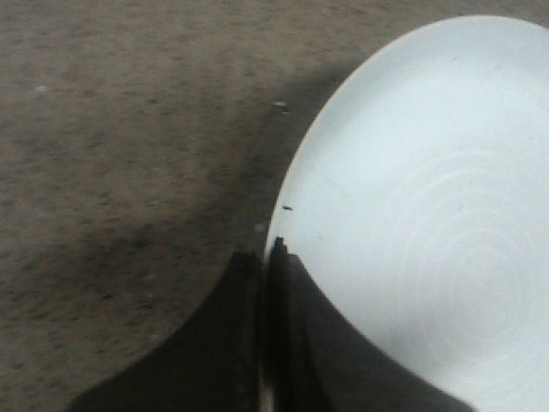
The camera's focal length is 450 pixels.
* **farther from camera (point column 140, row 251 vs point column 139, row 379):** point column 140, row 251
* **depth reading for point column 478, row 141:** 0.190m
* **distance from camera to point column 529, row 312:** 0.193m
